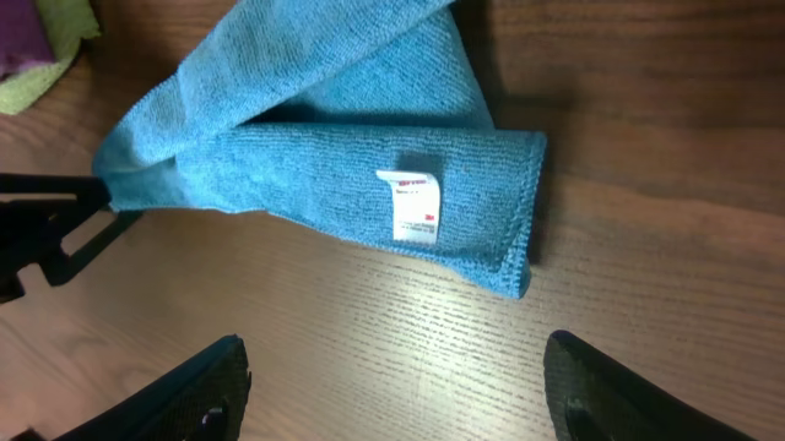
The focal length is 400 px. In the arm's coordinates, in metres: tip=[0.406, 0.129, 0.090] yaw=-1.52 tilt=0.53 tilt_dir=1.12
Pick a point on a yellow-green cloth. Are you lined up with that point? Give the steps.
Yellow-green cloth: at (69, 22)
Going straight down, the gripper lands at: (467, 284)
Gap right in the image ≈ -0.299 m
Gap up in the image ≈ 0.136 m
Image right, in the arm's axes = (cos(yaw), sin(yaw)) = (cos(-1.52), sin(-1.52)) = (0.051, -0.999)
Image up, in the arm's axes = (-sin(yaw), cos(yaw)) = (0.999, 0.051)
Move = gap right · image right + gap up · image up = -0.299 · (0.051, -0.999) + 0.136 · (0.999, 0.051) = (0.121, 0.306) m
Target = tip + move = (0.406, 0.129) + (0.121, 0.306) = (0.527, 0.435) m
Length of the move = √(0.121² + 0.306²) = 0.329 m
Lined up (within 0.02 m)? 0.329 ≥ 0.02, so no
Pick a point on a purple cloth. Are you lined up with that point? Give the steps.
Purple cloth: at (26, 50)
Going straight down, the gripper lands at: (467, 284)
Gap right in the image ≈ -0.320 m
Gap up in the image ≈ 0.115 m
Image right, in the arm's axes = (cos(yaw), sin(yaw)) = (cos(-1.52), sin(-1.52)) = (0.051, -0.999)
Image up, in the arm's axes = (-sin(yaw), cos(yaw)) = (0.999, 0.051)
Move = gap right · image right + gap up · image up = -0.320 · (0.051, -0.999) + 0.115 · (0.999, 0.051) = (0.099, 0.326) m
Target = tip + move = (0.406, 0.129) + (0.099, 0.326) = (0.505, 0.455) m
Length of the move = √(0.099² + 0.326²) = 0.341 m
Lined up (within 0.02 m)? 0.341 ≥ 0.02, so no
